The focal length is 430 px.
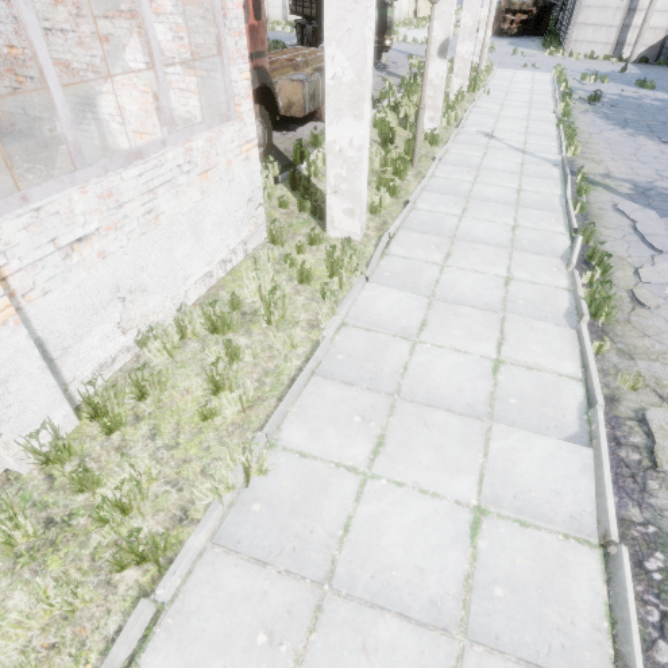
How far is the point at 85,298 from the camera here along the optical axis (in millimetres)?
4372

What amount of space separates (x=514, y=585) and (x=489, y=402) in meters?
1.83

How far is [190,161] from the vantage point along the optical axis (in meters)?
5.28

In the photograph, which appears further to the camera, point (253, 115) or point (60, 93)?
point (253, 115)

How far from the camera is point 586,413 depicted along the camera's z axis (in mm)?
4400

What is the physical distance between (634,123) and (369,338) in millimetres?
15490

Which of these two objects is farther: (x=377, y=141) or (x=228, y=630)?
(x=377, y=141)

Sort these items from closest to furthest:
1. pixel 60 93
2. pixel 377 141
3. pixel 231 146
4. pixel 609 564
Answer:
pixel 609 564 < pixel 60 93 < pixel 231 146 < pixel 377 141

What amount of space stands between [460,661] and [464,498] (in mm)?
1192

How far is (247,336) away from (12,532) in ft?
9.21

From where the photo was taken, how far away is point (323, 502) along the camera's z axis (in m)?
3.70

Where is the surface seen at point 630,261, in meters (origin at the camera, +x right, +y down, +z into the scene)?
(5.02, -1.23, 6.91)

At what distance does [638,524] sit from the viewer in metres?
3.47

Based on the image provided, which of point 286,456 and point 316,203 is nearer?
point 286,456

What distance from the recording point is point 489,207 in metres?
8.58

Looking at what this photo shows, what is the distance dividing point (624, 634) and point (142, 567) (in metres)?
3.44

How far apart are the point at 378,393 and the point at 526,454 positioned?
5.22 feet

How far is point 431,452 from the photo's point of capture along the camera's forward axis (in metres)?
4.06

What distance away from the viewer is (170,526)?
3574 mm

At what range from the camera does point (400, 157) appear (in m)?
9.56

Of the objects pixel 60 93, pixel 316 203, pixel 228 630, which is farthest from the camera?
pixel 316 203

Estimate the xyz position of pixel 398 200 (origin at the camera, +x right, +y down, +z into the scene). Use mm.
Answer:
(1362, -2743, 8784)

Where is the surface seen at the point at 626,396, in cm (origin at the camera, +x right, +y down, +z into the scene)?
(328, 69, 458)
